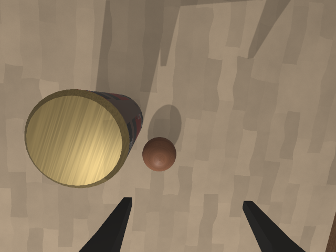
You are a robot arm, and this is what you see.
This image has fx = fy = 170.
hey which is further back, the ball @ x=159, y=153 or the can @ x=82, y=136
The ball is deeper.
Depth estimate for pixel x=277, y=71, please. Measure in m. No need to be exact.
0.23 meters or so.
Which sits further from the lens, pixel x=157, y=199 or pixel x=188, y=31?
Pixel x=157, y=199, I'd say.
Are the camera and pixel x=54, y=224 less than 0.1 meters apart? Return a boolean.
False
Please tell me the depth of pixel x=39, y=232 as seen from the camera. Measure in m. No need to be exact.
0.25 meters.
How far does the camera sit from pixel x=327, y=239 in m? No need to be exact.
That's 0.28 meters.
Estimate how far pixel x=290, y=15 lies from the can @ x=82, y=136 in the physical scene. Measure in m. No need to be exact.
Approximately 0.28 meters.
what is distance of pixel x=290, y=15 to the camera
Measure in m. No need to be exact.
0.22 meters or so.
